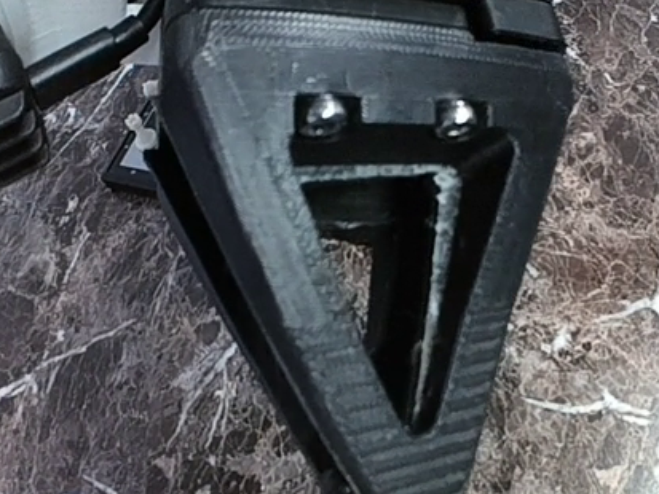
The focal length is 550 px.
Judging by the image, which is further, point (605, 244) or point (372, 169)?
point (605, 244)

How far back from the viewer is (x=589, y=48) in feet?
1.201

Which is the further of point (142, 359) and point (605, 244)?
point (142, 359)

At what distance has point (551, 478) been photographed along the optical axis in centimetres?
24.6

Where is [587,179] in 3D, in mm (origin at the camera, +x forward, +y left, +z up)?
(317, -162, 43)

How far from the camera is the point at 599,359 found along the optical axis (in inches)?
10.53

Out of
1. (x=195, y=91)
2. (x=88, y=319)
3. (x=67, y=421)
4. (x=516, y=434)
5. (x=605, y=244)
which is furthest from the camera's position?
(x=88, y=319)

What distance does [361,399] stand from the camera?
8.2 cm

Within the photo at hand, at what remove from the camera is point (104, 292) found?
357 mm

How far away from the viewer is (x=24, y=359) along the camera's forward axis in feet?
1.141

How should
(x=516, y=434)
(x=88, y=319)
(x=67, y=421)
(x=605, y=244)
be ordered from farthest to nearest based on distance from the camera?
(x=88, y=319)
(x=67, y=421)
(x=605, y=244)
(x=516, y=434)

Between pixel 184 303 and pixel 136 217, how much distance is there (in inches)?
3.33

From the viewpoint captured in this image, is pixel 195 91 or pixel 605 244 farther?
pixel 605 244

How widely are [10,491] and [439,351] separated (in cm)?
35.2

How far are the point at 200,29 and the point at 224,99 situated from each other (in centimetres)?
1.0

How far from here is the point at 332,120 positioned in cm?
7.6

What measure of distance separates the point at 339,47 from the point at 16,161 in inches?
2.44

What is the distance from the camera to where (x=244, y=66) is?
69 millimetres

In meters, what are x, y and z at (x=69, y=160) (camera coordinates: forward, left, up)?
(0.426, 0.221, 0.072)

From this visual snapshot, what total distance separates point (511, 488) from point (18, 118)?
0.264 metres

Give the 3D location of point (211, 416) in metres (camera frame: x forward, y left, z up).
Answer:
(0.302, 0.069, -0.097)

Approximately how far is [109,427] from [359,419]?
284mm

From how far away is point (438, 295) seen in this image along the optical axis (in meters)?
0.091
